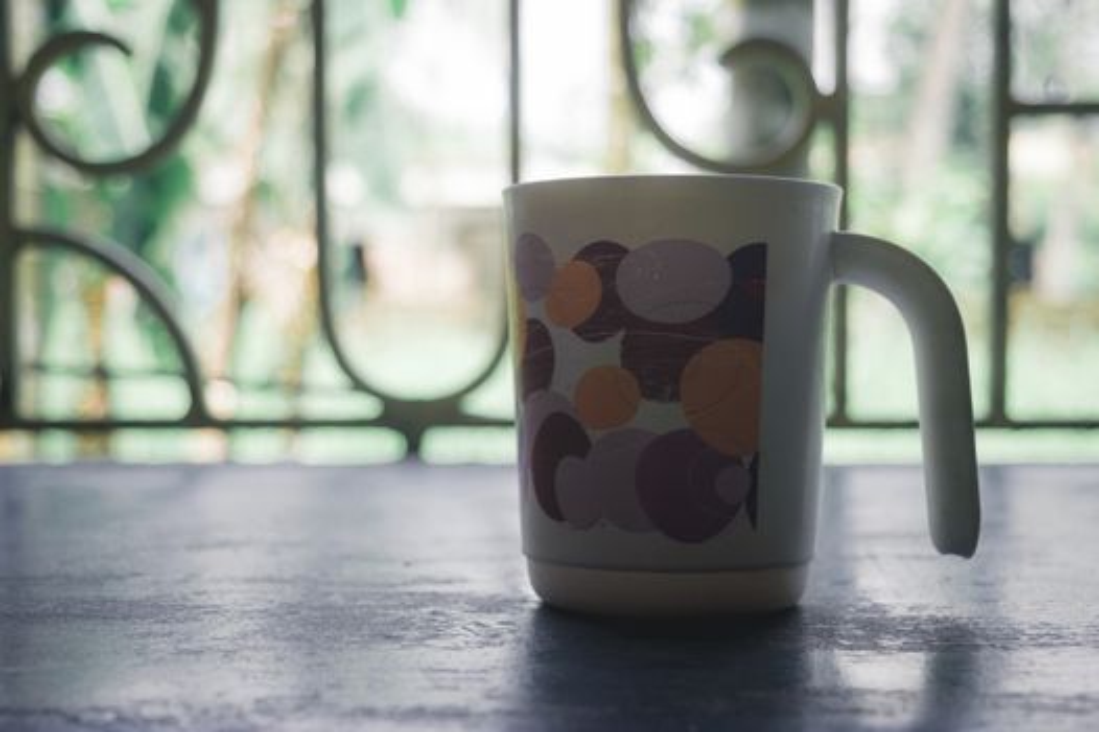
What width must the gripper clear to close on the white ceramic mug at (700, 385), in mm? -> I'd put it at 107 millimeters.
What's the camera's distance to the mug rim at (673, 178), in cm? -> Its depth is about 45.8 centimeters.
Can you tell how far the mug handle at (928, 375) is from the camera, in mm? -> Its depth is about 471 millimeters.
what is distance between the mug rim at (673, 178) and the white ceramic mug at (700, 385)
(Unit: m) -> Just about 0.049 meters.
